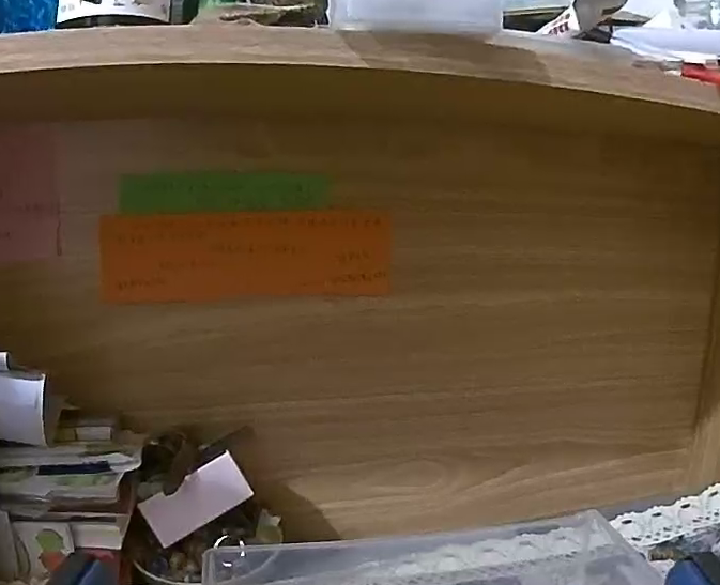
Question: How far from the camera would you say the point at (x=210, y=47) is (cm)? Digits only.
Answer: 22.5

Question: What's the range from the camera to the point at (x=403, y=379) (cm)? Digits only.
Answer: 50.3

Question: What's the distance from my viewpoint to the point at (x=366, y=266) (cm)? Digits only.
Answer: 48.2

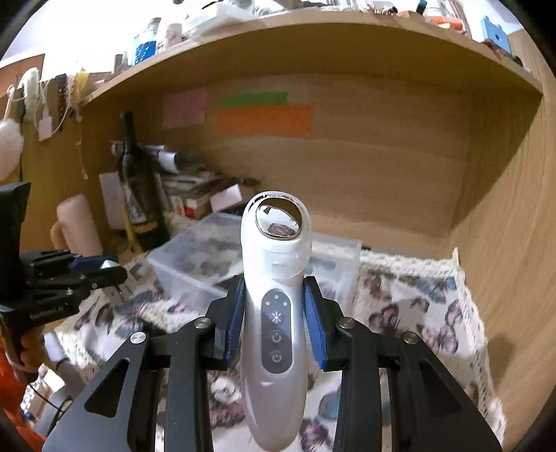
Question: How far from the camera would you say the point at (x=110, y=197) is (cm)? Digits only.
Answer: 40.9

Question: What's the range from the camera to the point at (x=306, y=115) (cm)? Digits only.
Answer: 35.5

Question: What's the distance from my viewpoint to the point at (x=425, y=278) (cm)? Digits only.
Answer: 29.7

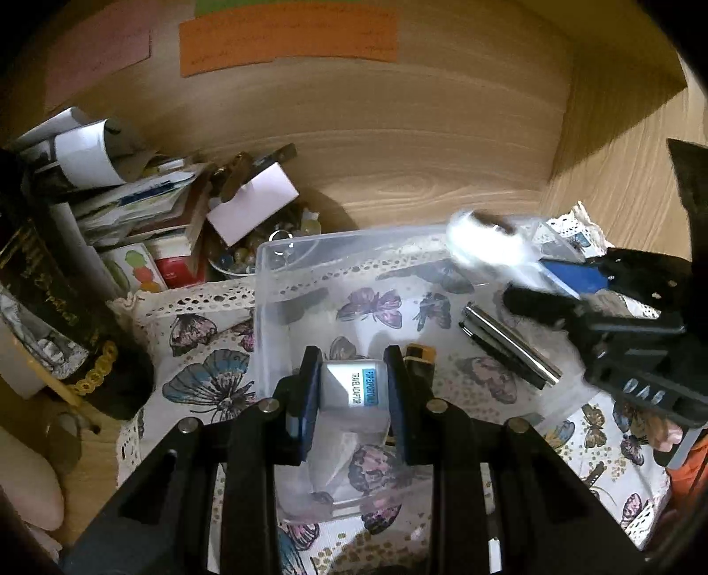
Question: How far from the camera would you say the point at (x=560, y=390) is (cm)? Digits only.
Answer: 16.5

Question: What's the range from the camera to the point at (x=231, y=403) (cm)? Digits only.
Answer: 15.7

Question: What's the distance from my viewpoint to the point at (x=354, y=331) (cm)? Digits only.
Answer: 21.3

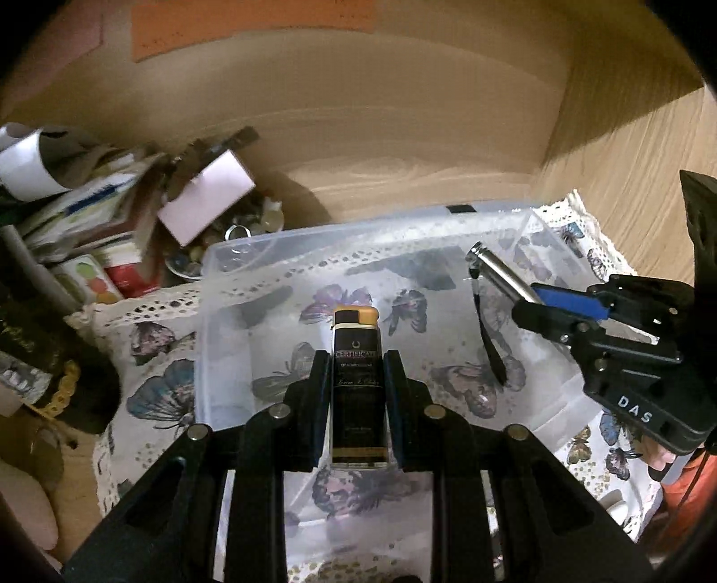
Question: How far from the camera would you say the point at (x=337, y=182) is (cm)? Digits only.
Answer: 27.7

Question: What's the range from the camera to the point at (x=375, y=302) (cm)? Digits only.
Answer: 21.9

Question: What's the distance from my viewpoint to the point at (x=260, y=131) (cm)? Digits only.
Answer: 20.6

